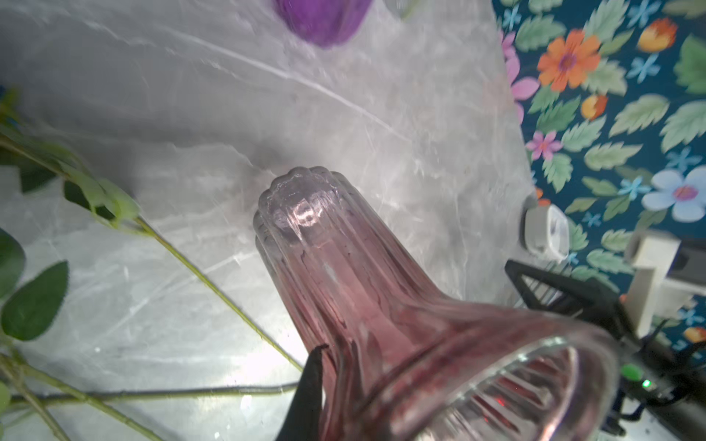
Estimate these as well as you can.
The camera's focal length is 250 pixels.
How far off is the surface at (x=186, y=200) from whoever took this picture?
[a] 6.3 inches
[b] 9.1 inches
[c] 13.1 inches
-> b
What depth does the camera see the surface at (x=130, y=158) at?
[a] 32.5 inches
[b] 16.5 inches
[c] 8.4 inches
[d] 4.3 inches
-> c
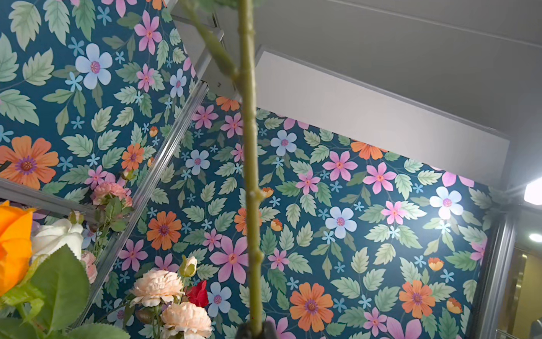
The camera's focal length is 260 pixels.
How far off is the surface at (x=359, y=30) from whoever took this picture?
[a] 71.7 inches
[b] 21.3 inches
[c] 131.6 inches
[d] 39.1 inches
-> a
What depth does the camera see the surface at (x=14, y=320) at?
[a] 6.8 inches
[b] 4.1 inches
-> a
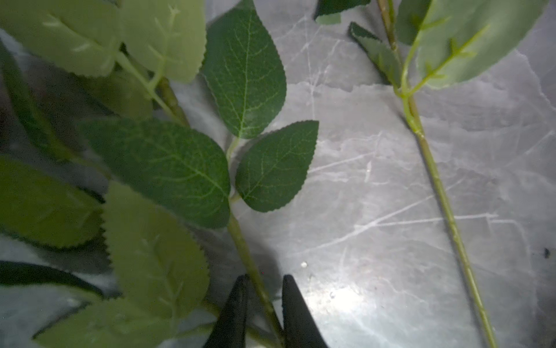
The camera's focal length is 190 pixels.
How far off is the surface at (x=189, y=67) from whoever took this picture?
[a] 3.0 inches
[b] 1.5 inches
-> a
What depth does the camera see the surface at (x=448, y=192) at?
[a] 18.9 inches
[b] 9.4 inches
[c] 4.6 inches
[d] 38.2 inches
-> c
